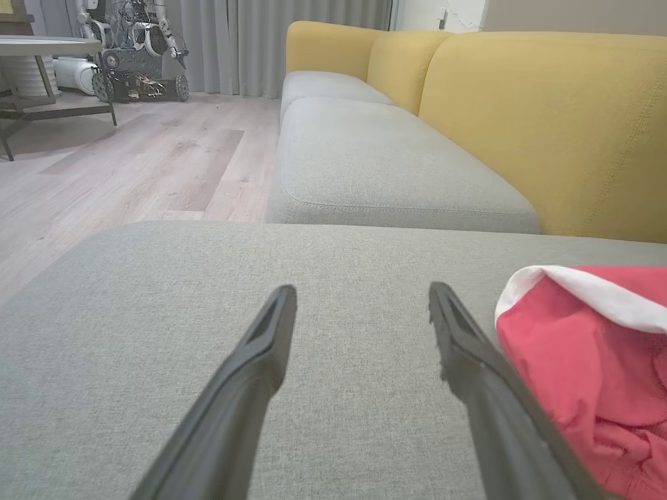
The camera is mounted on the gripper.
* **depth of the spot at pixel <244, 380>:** 7.1 cm.
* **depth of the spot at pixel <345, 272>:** 35.4 cm.
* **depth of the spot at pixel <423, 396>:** 23.1 cm.
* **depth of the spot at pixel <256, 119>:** 264.6 cm.
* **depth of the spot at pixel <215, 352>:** 25.9 cm.
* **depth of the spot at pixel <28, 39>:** 164.7 cm.
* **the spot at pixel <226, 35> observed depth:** 325.1 cm.
